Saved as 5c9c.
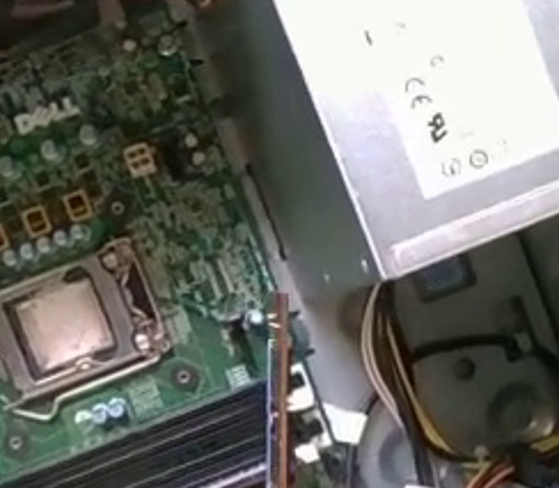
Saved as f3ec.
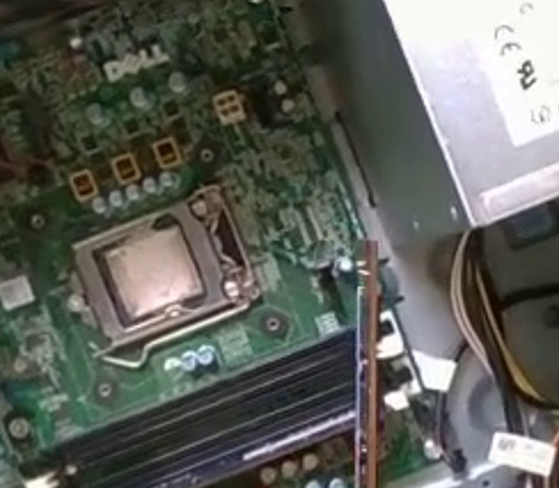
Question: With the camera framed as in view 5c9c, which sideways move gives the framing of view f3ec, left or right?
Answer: left

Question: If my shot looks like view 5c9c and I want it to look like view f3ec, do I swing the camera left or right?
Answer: left

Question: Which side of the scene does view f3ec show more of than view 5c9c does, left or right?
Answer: left

